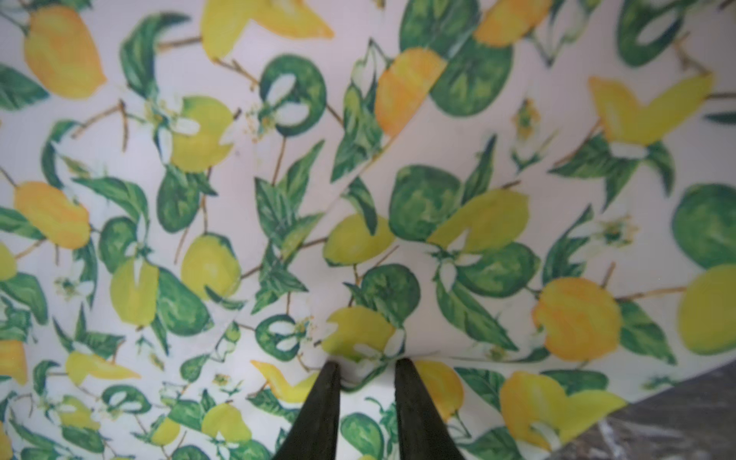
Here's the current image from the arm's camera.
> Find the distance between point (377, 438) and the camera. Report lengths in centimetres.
10.3 cm
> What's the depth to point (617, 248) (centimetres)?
7.5 cm
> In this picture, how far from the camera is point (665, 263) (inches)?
2.9 in
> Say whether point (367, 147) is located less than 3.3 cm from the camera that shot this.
No
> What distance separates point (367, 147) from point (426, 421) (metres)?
0.068 m
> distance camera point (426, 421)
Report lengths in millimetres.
66 mm
